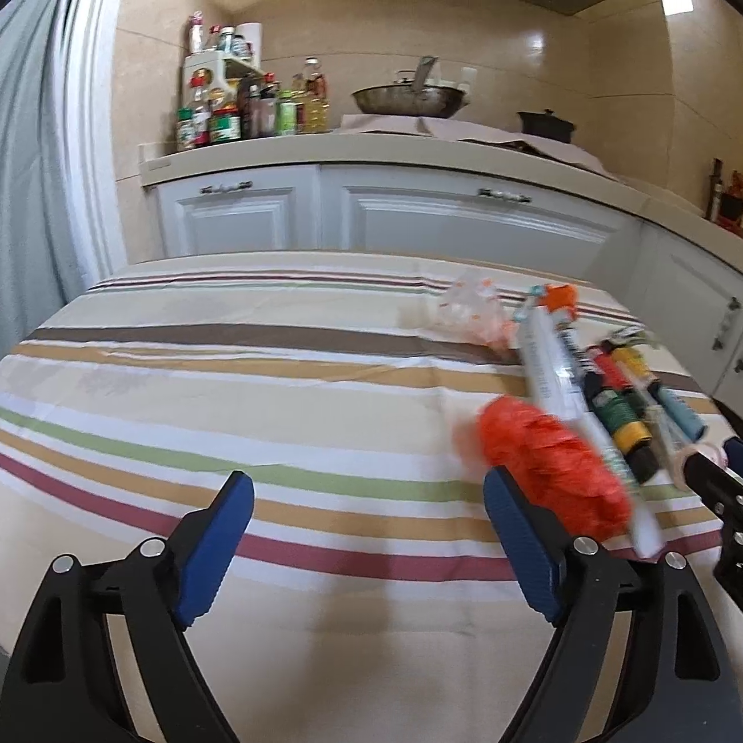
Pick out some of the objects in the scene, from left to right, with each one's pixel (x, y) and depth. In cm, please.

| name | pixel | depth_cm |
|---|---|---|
| dark bottle | [266, 112] | 60.1 |
| green bottle | [286, 124] | 73.0 |
| cooking oil bottle | [315, 103] | 74.4 |
| clear plastic bag | [472, 310] | 26.1 |
| black cooking pot | [546, 124] | 69.9 |
| orange plastic object | [555, 469] | 12.5 |
| orange plastic object | [556, 298] | 29.8 |

